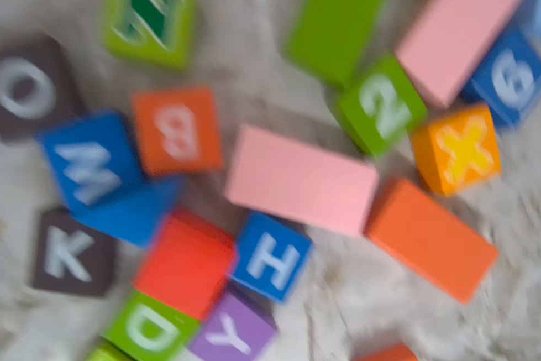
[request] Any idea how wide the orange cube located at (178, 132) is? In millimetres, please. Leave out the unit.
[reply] 31
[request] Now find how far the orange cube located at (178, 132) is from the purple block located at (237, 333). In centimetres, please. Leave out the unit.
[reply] 8.3
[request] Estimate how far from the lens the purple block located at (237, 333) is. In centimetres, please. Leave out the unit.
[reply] 16.2
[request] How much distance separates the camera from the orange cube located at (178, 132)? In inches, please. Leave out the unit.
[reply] 5.8
